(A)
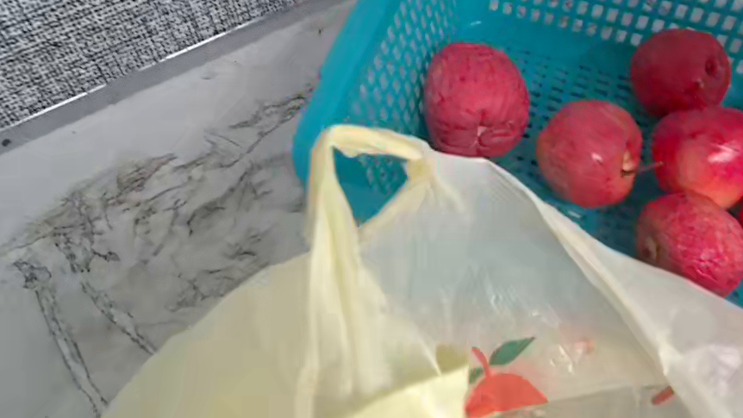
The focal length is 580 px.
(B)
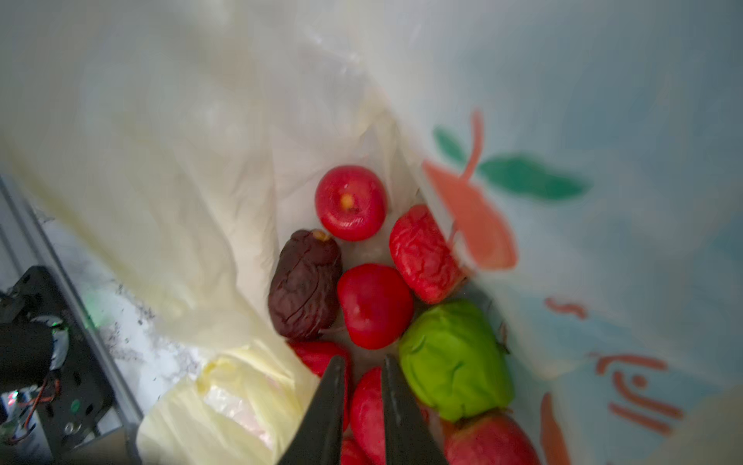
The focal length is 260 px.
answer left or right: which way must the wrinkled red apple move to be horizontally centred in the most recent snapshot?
left
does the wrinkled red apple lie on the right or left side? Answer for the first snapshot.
right
